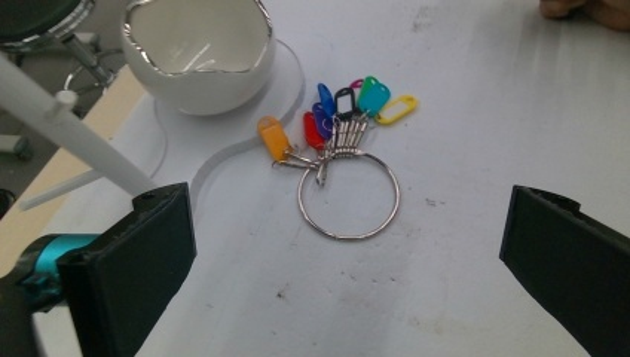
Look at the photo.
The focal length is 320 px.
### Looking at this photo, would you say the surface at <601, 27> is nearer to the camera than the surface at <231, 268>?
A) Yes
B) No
B)

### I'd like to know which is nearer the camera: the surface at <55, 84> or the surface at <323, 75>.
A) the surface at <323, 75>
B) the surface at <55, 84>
A)

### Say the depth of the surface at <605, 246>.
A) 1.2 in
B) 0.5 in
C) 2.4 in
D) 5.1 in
C)

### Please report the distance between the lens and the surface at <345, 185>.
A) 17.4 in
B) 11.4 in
B)

